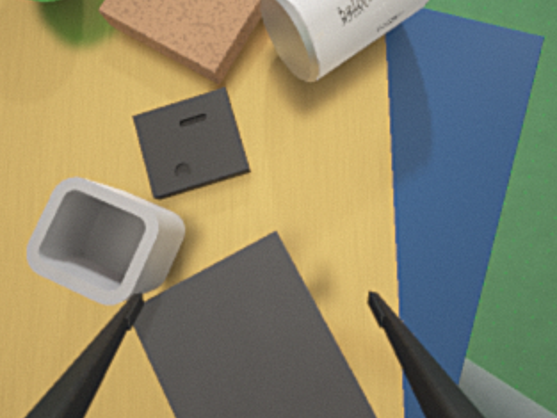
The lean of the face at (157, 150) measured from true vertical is 90 deg.
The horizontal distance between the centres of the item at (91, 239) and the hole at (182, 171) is 7.2 centimeters.
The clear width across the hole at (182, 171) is 1.3 centimeters.
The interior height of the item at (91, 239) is 4.8 centimeters.
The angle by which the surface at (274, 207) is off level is 0 deg.
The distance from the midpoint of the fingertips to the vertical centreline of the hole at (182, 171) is 10.8 centimeters.
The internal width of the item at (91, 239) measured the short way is 5.3 centimeters.
